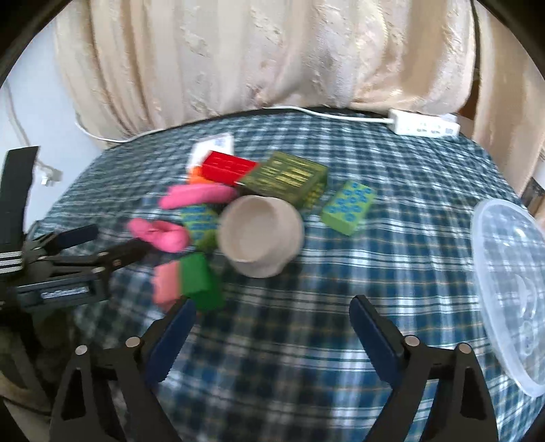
Prompt: Ignore everything else; how wide is the white cup in centimeters? Reply in plain English.
Response: About 6.0 cm.

